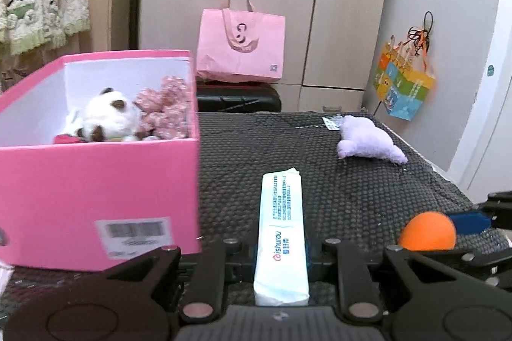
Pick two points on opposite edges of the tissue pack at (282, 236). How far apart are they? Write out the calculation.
Real size ~ 1.9 cm
Opposite edges: (258, 238), (304, 236)
Size in the image = sqrt((304 - 258)**2 + (238 - 236)**2) = 46 px
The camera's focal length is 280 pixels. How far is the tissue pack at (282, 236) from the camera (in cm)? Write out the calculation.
Depth = focal length * real size / size in the image = 280 * 1.9 / 46 = 11.6 cm
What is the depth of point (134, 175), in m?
0.140
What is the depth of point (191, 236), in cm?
17.7
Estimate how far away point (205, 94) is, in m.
0.938
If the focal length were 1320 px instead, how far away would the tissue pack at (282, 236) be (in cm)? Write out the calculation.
Depth = focal length * real size / size in the image = 1320 * 1.9 / 46 = 54.5 cm
